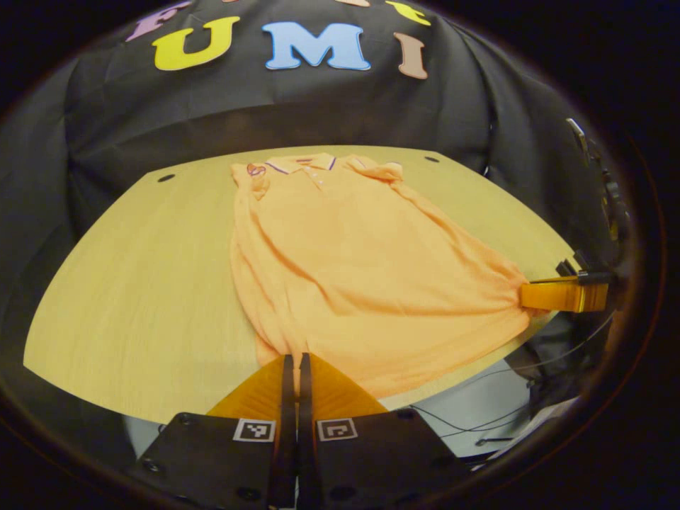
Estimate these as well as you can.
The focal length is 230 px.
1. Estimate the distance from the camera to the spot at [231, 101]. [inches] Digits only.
20.6
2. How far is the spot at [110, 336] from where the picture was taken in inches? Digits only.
5.6
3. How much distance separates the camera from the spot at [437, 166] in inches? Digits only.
25.5
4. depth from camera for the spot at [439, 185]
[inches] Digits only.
19.7
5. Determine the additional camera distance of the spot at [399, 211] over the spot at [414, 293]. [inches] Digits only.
5.3
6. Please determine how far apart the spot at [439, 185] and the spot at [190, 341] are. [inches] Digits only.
23.1
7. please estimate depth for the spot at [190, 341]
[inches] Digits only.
6.7
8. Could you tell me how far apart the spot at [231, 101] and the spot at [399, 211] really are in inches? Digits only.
26.8
